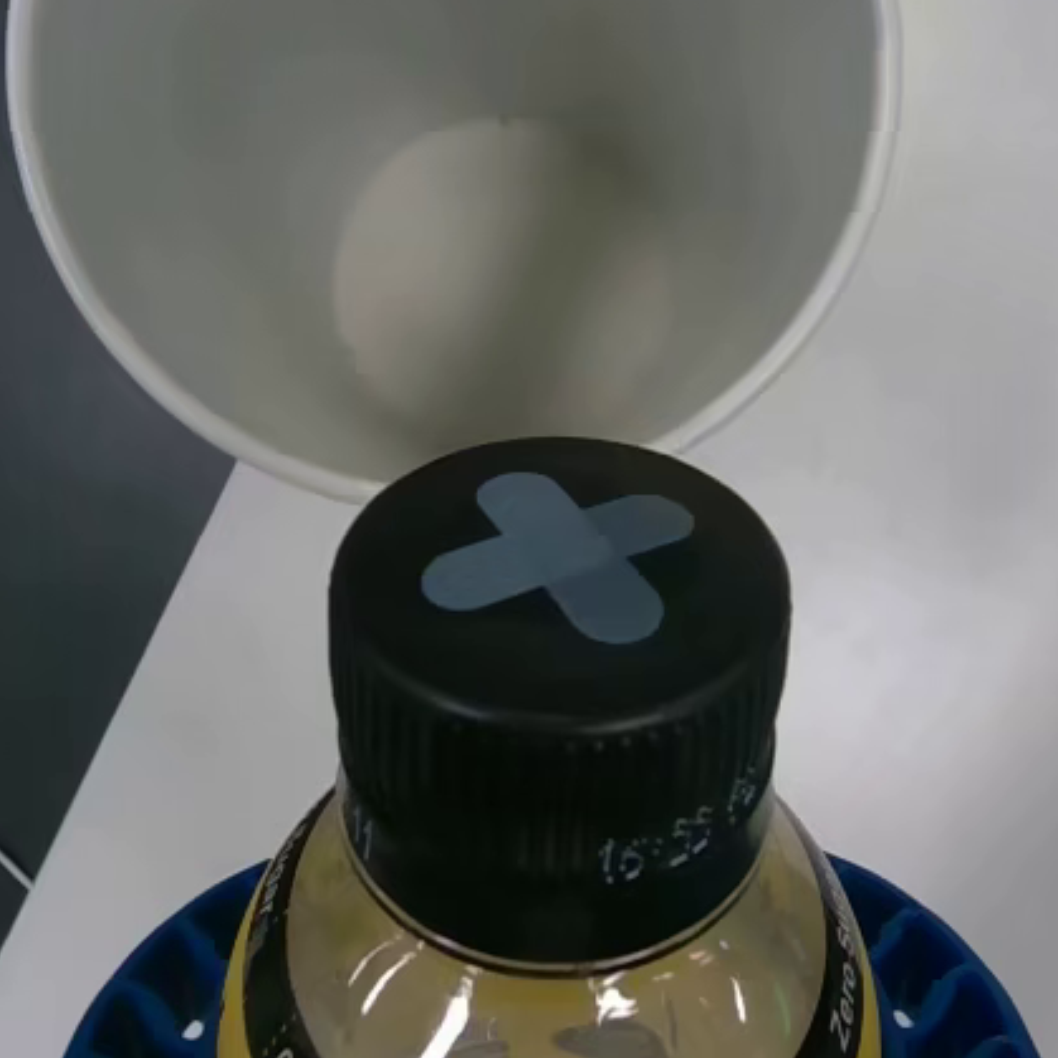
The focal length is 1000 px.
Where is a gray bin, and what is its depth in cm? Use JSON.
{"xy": [455, 109], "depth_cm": 44.1}
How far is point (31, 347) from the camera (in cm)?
120.3
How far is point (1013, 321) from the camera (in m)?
0.46
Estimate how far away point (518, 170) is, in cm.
45.4
